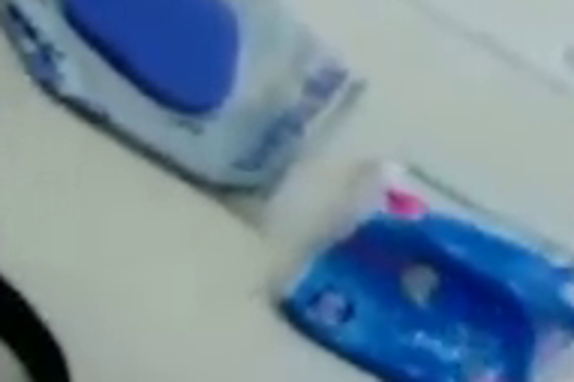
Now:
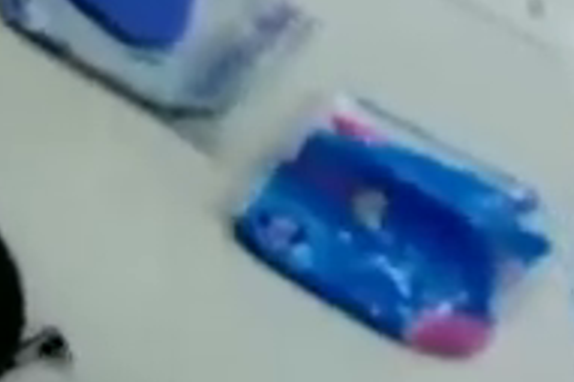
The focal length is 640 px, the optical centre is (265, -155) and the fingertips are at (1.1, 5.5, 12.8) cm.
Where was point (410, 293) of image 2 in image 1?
[454, 365]
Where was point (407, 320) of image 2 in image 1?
out of view
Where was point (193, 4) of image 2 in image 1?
[236, 65]
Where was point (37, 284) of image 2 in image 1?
[85, 370]
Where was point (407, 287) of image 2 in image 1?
[452, 359]
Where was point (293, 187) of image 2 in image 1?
[342, 264]
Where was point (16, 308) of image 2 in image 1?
out of view
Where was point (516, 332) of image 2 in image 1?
out of view
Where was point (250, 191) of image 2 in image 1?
[300, 268]
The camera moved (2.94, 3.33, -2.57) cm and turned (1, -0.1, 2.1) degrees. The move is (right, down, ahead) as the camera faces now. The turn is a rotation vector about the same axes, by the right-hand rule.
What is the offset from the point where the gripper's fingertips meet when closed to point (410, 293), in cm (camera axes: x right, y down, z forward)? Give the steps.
Same point in image 1: (454, 365)
Lens distortion: too large to triangulate
Depth: about 22.8 cm
Right of the camera: about 6.4 cm
Down from the camera: about 20.0 cm
From the fingertips = (right, down, depth) - fingertips = (6.4, 20.0, 22.8) - (1.1, 5.5, 12.8) = (5.3, 14.5, 10.0) cm
Between the fingers? no
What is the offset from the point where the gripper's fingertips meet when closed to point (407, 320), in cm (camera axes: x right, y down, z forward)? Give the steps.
Same point in image 1: out of view, so can't triangulate
Depth: about 21.7 cm
Right of the camera: about 6.2 cm
Down from the camera: about 20.7 cm
From the fingertips = (right, down, depth) - fingertips = (6.2, 20.7, 21.7) - (1.1, 5.5, 12.8) = (5.1, 15.2, 8.9) cm
Between the fingers? no
